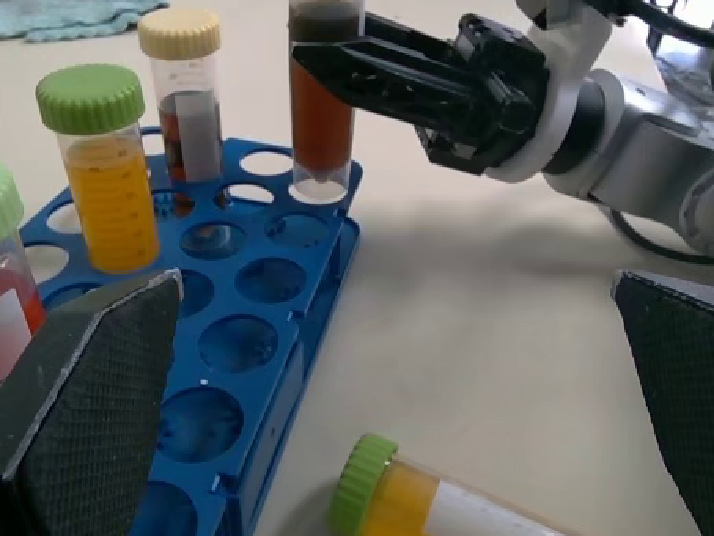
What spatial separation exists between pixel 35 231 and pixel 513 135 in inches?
8.07

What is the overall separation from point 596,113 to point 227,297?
0.586 ft

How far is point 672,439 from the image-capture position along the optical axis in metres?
0.087

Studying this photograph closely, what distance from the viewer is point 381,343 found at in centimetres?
27.5

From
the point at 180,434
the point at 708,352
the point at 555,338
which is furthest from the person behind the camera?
the point at 555,338

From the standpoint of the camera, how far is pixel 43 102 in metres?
0.193

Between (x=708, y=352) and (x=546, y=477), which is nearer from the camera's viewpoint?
(x=708, y=352)

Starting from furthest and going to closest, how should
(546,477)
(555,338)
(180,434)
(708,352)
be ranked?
(555,338) → (546,477) → (180,434) → (708,352)

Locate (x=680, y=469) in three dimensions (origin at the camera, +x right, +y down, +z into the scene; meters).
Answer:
(0.043, 0.027, 0.085)

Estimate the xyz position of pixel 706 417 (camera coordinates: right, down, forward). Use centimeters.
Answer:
(4.4, 1.9, 7.9)

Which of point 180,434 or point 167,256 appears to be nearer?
point 180,434

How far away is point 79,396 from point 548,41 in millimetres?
239

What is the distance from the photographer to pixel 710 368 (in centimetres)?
7.8

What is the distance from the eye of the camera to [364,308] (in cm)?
29.1

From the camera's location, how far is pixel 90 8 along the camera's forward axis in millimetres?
570

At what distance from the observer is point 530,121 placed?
0.827ft

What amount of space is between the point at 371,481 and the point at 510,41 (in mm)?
177

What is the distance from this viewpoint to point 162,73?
25.4cm

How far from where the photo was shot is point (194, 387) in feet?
0.641

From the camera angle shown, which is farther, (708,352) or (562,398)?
(562,398)

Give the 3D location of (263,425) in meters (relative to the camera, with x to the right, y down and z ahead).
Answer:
(-0.029, 0.049, 0.193)

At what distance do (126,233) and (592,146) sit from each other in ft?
0.664

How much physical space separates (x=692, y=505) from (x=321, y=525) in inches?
5.92
